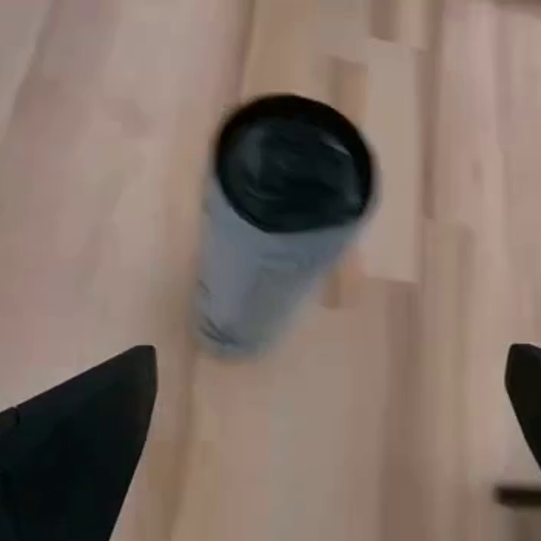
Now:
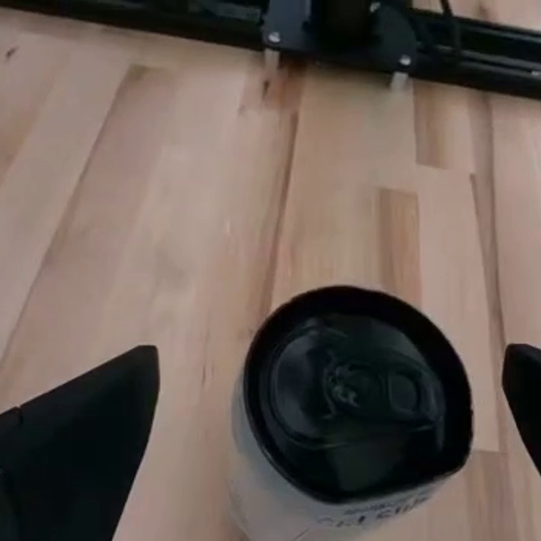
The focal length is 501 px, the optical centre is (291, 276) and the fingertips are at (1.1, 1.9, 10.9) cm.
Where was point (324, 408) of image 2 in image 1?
[271, 179]
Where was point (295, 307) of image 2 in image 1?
[251, 110]
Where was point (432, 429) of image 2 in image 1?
[348, 196]
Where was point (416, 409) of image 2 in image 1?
[338, 182]
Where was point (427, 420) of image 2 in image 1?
[345, 188]
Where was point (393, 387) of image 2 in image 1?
[322, 166]
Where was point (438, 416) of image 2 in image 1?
[352, 186]
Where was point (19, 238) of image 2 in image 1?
out of view
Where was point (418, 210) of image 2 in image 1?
[366, 80]
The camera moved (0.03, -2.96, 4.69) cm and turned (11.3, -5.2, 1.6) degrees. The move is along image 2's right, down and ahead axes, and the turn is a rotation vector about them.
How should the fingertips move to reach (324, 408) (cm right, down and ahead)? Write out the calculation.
Match in image 1: (271, 179)
Lens distortion: small
Corrected for the turn = (271, 179) rotated by (-11.3, 5.2, -1.6) degrees = (315, 279)
Parallax in y = 279 − 408 = -129 px
Pixels from centre = 279 − 276 = 3 px
Depth = (focal length × move down − pixels from centre × move ahead) / parallax = (501 × (-2.96) − 3 × 4.69) / (-129) = (-1482.96 − 14.07) / (-129) = -1497.03 / (-129) = 11.6 cm
Right of the camera = (x − centre x) × depth / focal length = (324 − 291) × 11.6 / 501 = 0.8 cm
Down from the camera = (y − centre y) × depth / focal length = (408 − 276) × 11.6 / 501 = 3.1 cm
Offset = (right, down, depth) − fingertips = (0.8, 3.1, 11.6) − (1.1, 1.9, 10.9) = (-0.3, 1.2, 0.7) cm
Between the fingers? maybe
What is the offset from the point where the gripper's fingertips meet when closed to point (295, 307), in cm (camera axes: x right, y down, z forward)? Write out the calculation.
Match in image 1: (251, 110)
Lens distortion: small
Corrected for the turn = (251, 110) rotated by (-11.3, 5.2, -1.6) degrees = (294, 215)
Parallax in y = 215 − 307 = -92 px
Pixels from centre = 215 − 276 = -61 px
Depth = (focal length × move down − pixels from centre × move ahead) / parallax = (501 × (-2.96) − (-61) × 4.69) / (-92) = (-1482.96 − (-286.09)) / (-92) = -1196.87 / (-92) = 13.0 cm
Right of the camera = (x − centre x) × depth / focal length = (295 − 291) × 13.0 / 501 = 0.1 cm
Down from the camera = (y − centre y) × depth / focal length = (307 − 276) × 13.0 / 501 = 0.8 cm
Offset = (right, down, depth) − fingertips = (0.1, 0.8, 13.0) − (1.1, 1.9, 10.9) = (-1.0, -1.1, 2.1) cm
Between the fingers? no
